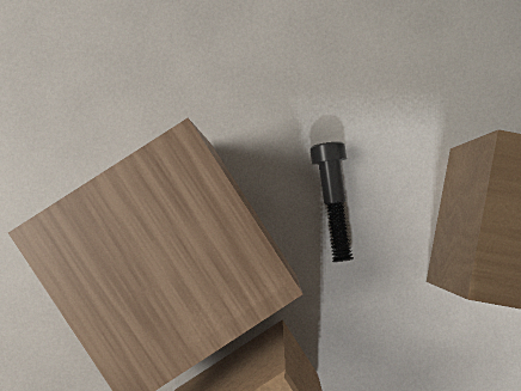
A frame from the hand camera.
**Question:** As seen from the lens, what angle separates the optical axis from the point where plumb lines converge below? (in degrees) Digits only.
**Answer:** 3

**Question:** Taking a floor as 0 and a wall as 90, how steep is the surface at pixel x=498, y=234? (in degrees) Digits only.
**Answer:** 0

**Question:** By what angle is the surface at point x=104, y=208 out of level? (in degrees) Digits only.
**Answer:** 0

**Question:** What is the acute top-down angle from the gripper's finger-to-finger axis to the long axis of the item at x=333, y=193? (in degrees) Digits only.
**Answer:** 81

